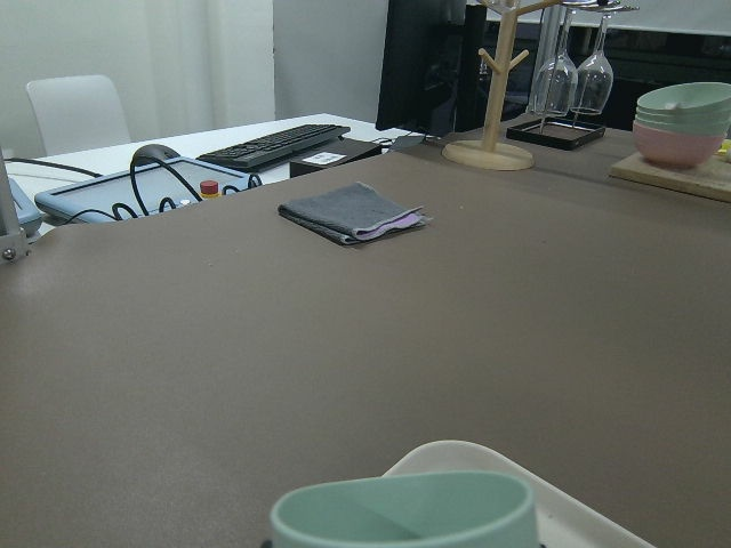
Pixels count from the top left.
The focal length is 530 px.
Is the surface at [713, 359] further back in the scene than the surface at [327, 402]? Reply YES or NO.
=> YES
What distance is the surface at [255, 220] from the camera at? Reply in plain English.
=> The surface at [255, 220] is at a depth of 572 millimeters.
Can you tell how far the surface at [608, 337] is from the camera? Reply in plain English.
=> Along the camera's viewing axis, the surface at [608, 337] is 403 millimeters out.
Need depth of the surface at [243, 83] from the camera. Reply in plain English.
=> In this image, the depth of the surface at [243, 83] is roughly 2423 millimeters.
